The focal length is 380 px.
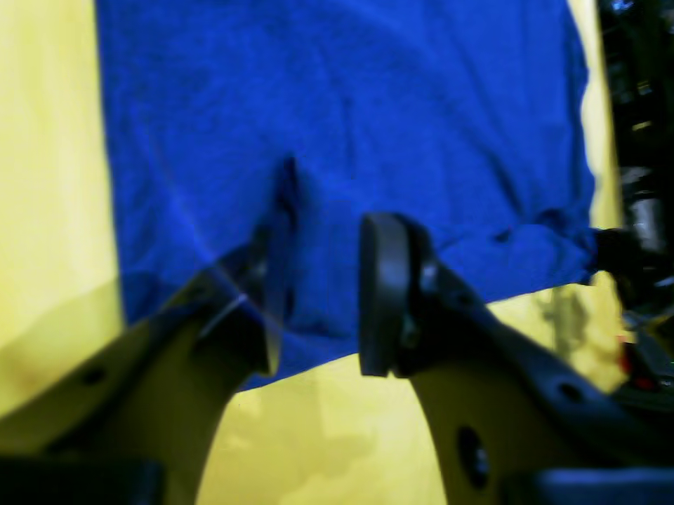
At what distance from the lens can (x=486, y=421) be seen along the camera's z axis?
71 mm

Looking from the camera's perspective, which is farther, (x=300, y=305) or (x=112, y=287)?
(x=300, y=305)

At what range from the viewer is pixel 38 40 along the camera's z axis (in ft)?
0.425

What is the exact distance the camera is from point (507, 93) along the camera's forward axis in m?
0.363

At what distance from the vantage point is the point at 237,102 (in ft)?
0.592

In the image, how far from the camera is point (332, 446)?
0.207m

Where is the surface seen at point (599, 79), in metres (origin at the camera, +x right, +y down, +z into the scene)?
(0.415, -0.274, 0.602)

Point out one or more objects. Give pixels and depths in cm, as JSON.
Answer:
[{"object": "T-shirt", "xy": [370, 127], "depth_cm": 23.9}]

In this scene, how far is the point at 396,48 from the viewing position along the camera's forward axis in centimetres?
26.0

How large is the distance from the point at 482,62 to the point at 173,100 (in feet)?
0.924

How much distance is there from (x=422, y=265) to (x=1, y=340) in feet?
0.426

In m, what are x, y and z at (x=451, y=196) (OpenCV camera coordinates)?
(0.088, -0.043, 0.294)

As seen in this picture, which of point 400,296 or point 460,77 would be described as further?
point 460,77

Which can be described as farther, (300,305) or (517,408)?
(300,305)

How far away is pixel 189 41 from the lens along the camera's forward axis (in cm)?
16.6

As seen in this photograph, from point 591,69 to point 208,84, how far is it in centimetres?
62.4

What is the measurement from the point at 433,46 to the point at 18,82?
0.855ft

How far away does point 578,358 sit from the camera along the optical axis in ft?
1.472
